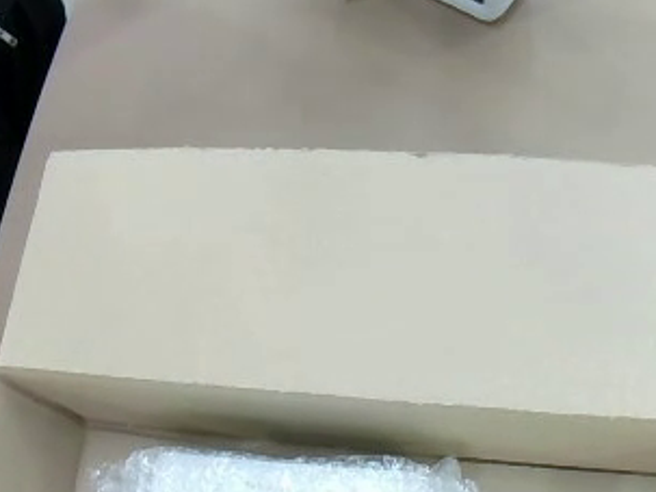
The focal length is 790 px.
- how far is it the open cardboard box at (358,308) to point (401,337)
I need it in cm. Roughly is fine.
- 2cm
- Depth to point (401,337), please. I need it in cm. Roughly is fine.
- 34cm
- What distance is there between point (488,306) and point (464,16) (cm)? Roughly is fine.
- 29cm
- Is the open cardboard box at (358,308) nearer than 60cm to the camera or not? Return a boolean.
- true
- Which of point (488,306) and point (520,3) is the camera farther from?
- point (520,3)
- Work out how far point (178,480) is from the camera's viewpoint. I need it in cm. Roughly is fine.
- 35cm
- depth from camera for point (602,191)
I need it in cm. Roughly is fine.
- 35cm
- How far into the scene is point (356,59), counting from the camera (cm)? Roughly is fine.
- 54cm
